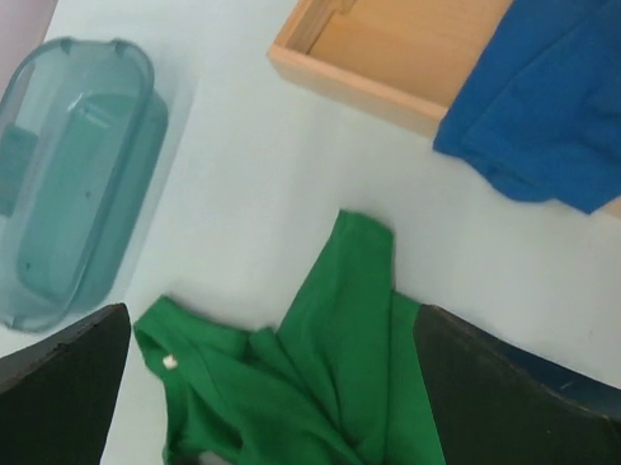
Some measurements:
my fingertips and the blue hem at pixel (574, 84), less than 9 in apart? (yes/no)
No.
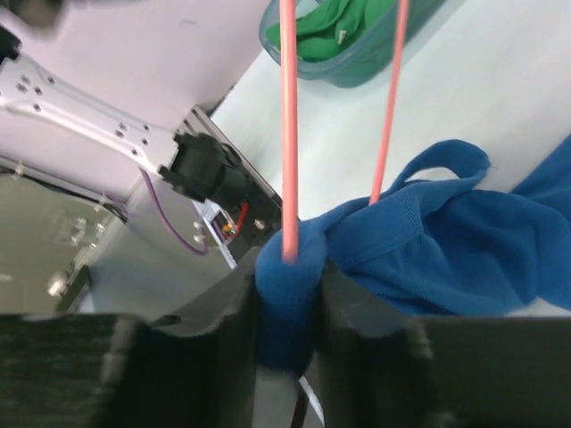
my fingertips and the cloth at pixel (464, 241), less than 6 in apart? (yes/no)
No.
